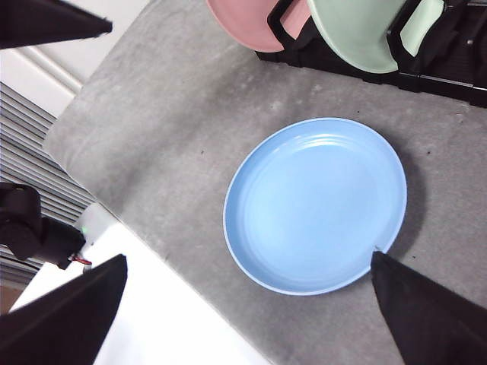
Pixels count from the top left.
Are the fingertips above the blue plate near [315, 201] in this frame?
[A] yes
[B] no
B
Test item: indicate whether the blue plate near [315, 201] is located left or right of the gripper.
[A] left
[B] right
B
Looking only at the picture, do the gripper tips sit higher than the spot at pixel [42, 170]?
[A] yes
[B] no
B
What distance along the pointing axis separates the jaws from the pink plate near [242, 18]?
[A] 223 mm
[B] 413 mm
B
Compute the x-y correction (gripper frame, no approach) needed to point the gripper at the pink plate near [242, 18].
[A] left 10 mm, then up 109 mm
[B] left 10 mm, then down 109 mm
A
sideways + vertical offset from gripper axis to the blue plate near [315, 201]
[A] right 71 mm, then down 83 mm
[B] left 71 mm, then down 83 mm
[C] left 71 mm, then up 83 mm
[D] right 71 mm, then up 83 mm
A
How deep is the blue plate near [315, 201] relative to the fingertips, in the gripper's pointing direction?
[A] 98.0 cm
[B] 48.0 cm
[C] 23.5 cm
C
